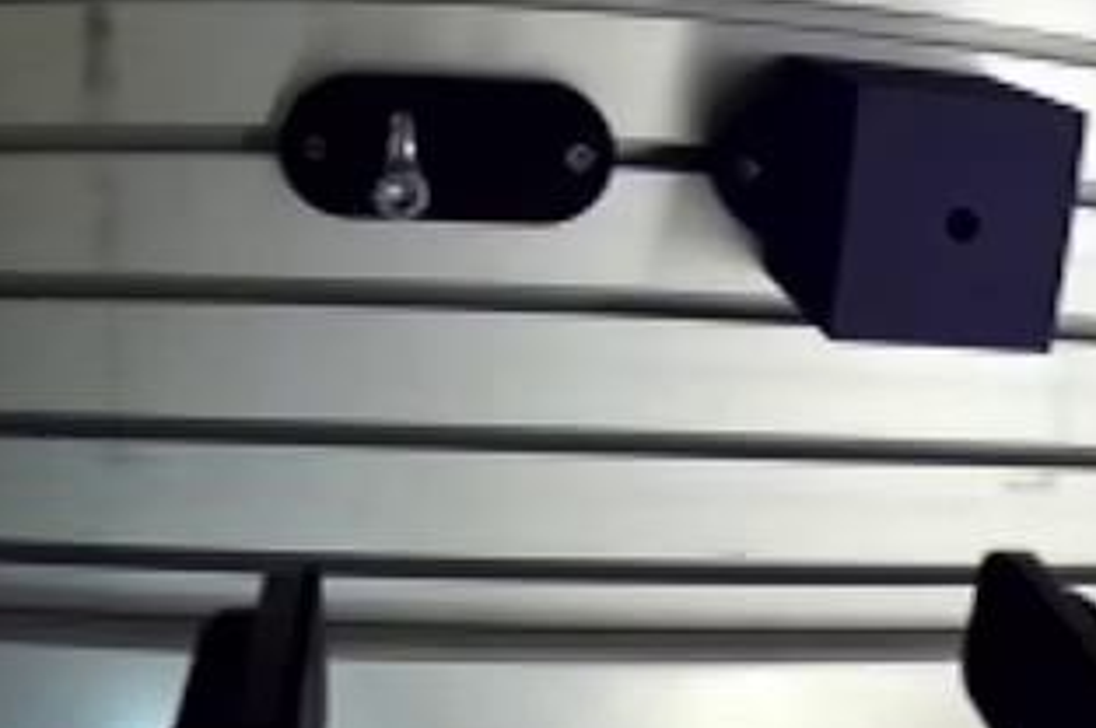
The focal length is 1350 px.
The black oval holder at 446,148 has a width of 4.6 centimeters.
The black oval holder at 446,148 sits 40.6 centimeters from the camera.
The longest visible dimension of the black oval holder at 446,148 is 10.6 centimeters.
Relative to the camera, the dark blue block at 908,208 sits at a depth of 35.7 centimeters.
